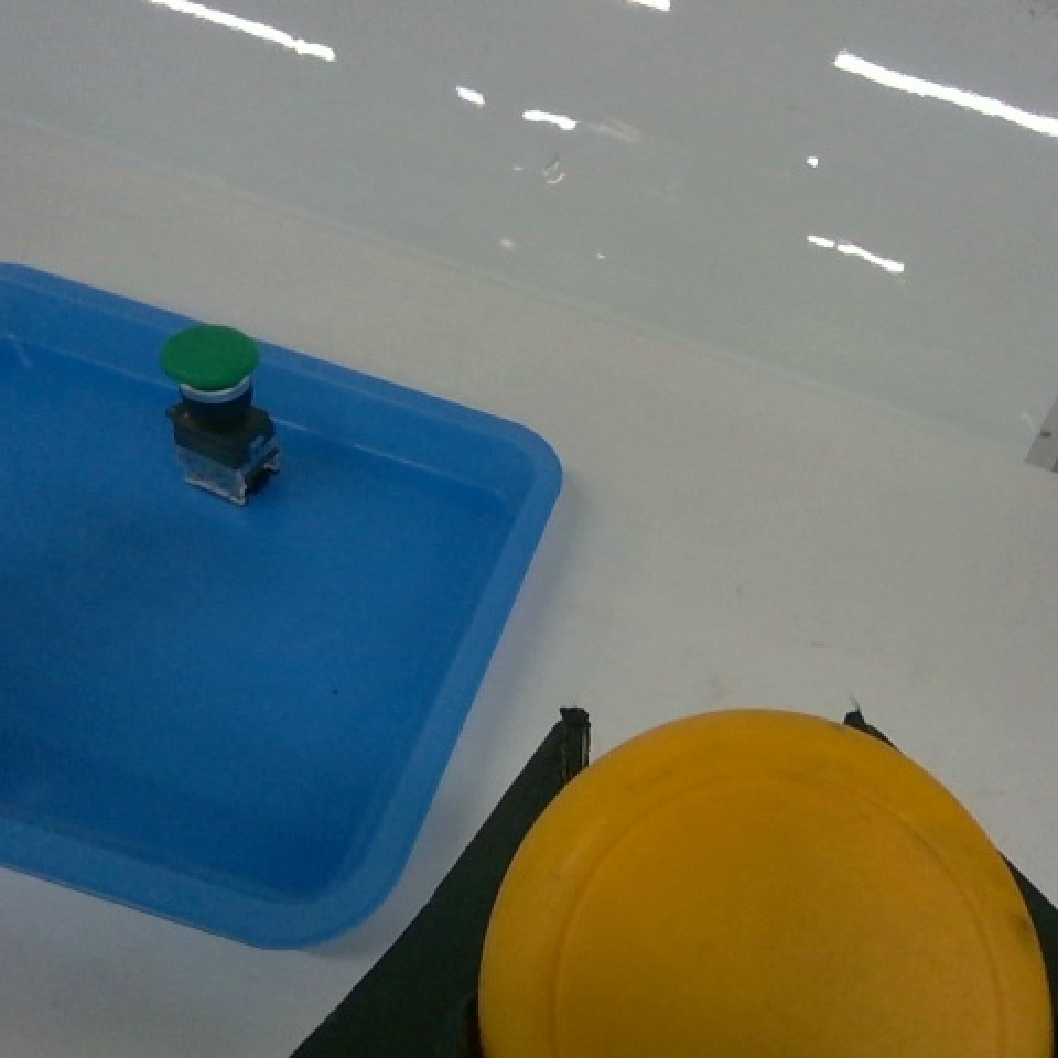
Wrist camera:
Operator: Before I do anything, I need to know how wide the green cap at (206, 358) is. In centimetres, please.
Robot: 3.7 cm, roughly.
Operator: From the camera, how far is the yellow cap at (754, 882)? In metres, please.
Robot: Its depth is about 0.065 m.
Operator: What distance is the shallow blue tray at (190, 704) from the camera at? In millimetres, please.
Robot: Approximately 340 mm.
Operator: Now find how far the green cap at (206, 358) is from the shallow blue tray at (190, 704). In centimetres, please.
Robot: ~13.8 cm
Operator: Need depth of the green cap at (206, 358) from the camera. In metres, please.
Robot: Its depth is about 0.356 m.
